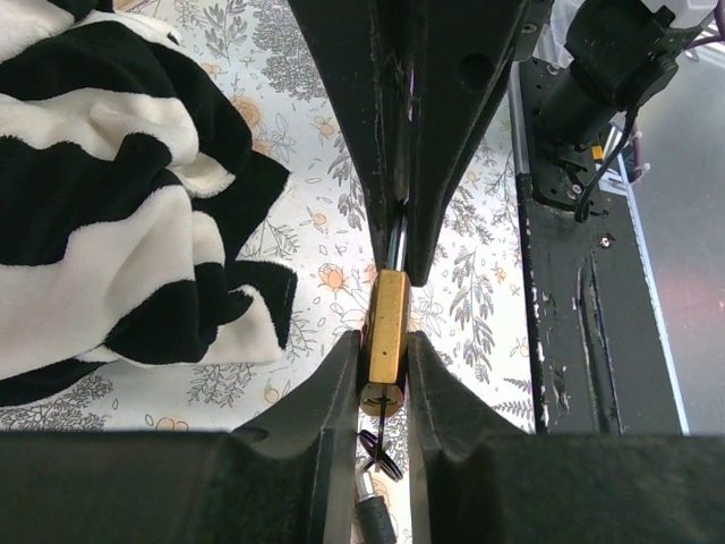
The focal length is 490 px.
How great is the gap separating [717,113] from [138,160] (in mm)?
688

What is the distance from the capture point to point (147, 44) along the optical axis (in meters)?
0.304

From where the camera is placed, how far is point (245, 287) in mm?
283

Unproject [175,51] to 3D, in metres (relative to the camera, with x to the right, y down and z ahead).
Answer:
(-0.118, -0.139, 0.315)

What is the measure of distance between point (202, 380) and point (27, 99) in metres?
0.170

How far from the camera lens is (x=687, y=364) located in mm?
384

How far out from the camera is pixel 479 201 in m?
0.411

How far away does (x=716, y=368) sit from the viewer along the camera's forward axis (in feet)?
1.282

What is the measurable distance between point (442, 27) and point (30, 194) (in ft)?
0.655

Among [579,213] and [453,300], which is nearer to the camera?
[453,300]

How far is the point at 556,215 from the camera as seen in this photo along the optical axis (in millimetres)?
426

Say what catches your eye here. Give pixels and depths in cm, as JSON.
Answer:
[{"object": "padlock", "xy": [387, 329], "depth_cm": 12.2}, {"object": "heaped cloth", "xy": [79, 227], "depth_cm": 22.2}]

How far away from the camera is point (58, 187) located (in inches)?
8.89

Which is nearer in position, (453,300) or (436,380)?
(436,380)

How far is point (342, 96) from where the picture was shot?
119mm

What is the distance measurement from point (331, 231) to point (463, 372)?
137 millimetres

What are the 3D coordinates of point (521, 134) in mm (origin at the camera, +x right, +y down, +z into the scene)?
(156, -134, 467)

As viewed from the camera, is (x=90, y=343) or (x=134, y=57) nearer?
(x=90, y=343)
